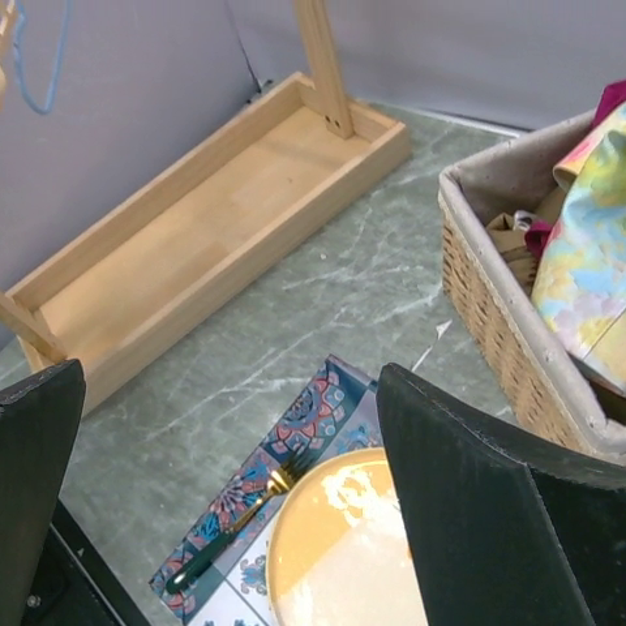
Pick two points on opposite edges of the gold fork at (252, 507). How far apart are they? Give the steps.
Actual size ≈ 19.2 cm
Edges: (168, 592), (309, 451)
Size in pixels = sqrt((309 - 168)^2 + (592 - 451)^2) = 199 px
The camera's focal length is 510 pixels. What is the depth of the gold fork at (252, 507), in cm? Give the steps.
Distance = focal length * actual size / size in pixels = 510 * 19.2 / 199 = 49.2 cm
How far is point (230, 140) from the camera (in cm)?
79.2
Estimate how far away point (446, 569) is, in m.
0.097
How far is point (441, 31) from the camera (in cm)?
63.8
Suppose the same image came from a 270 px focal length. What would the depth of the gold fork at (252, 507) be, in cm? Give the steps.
Distance = focal length * actual size / size in pixels = 270 * 19.2 / 199 = 26.1 cm
